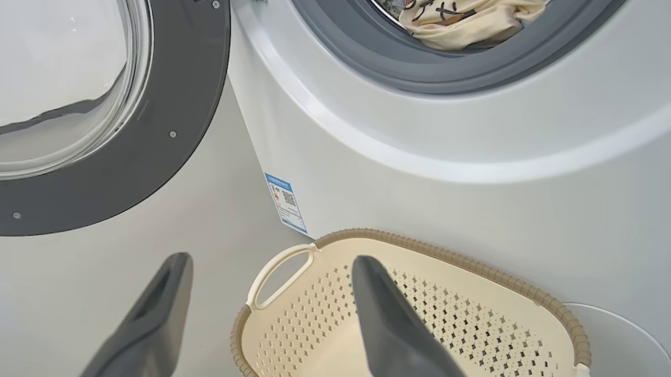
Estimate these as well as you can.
Does the camera see the clothes at (474, 7) at a greater distance than the surface at (54, 347)? Return a boolean. -> false
How far is the surface at (376, 119) from me, looking through this camera? -> 0.440 metres
In this picture, how far from the camera is the surface at (461, 182)? -> 0.392 metres
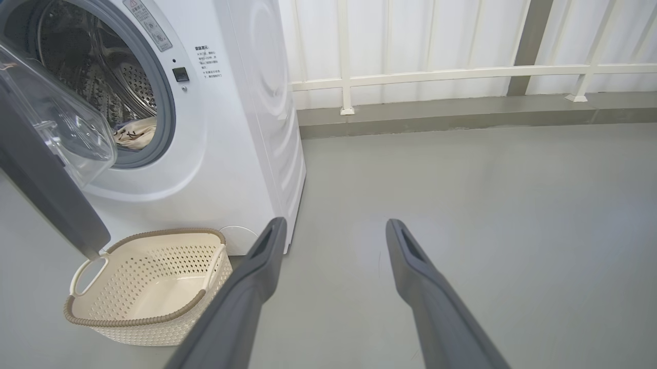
Does the camera see the white railing at (436, 74) at a greater distance than the surface at (140, 238)? Return a boolean. -> true
How far is the surface at (344, 148) from me, looking through this camera? -> 1.188 metres
In this picture, how far from the camera is the surface at (590, 16)? -> 1.042 metres
